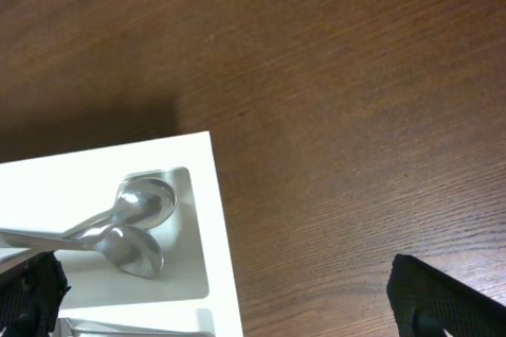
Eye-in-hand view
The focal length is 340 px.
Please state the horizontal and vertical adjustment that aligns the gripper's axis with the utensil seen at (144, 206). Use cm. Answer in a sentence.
To line the gripper up with the utensil seen at (144, 206) in its own frame, it should move 6.3 cm left and 8.6 cm down.
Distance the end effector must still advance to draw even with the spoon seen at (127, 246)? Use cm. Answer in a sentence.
The axial distance from the jaws to the spoon seen at (127, 246) is 14.5 cm.
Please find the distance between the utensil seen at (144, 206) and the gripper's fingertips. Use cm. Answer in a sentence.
The straight-line distance between the gripper tips and the utensil seen at (144, 206) is 18.8 cm.
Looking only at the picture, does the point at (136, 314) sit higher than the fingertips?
No.
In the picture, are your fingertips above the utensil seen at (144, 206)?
No.
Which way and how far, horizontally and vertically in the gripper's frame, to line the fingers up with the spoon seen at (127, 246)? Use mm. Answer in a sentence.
Aligning the claw with the spoon seen at (127, 246) in the tool frame takes 77 mm left and 118 mm down.
